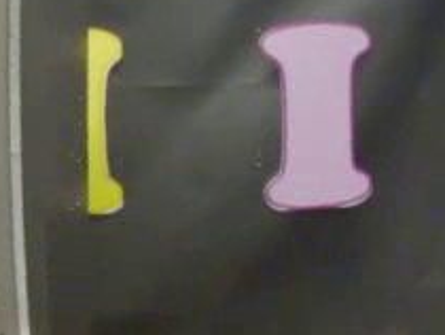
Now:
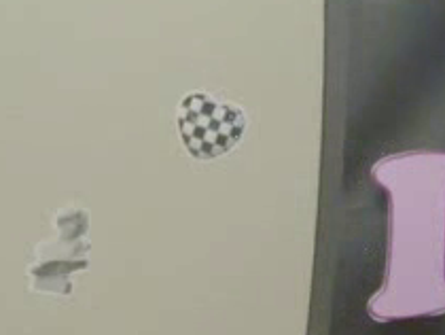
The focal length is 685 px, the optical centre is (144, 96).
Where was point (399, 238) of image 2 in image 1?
[295, 117]
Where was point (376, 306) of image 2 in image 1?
[274, 193]
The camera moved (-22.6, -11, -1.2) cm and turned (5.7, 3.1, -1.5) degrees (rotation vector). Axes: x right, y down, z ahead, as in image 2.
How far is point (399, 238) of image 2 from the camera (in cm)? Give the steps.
In image 1: (295, 117)
Lens distortion: too large to triangulate
Depth ≈ 96.7 cm
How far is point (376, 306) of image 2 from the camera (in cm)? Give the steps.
In image 1: (274, 193)
Lens distortion: too large to triangulate
Depth ≈ 96.0 cm
